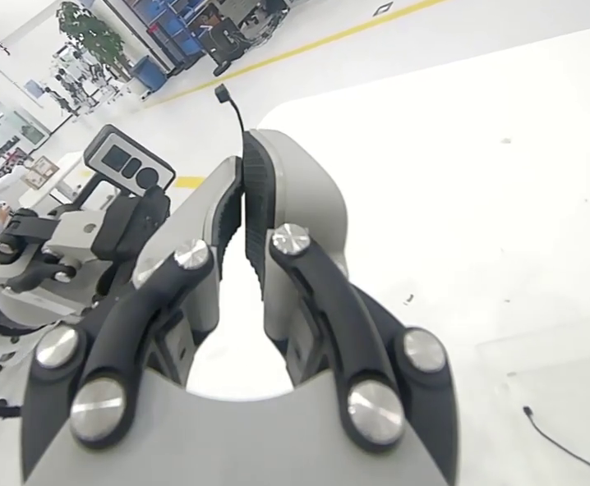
Question: what is distance of the spot at (12,2) to the camera
Roughly is fine.
Answer: ~460 centimeters

Question: Tell me the distance from the camera to the spot at (550,149). Roughly is fine.
Answer: ~38 centimeters

Question: Which one is more in the foreground, the spot at (468,312) or the spot at (228,368)?
Answer: the spot at (468,312)

